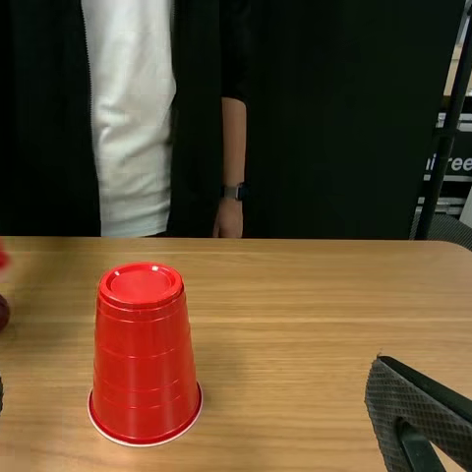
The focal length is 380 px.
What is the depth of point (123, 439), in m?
0.29
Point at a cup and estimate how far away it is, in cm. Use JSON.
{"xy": [145, 400], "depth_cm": 27.8}
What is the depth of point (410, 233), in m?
1.11
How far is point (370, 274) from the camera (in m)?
0.53
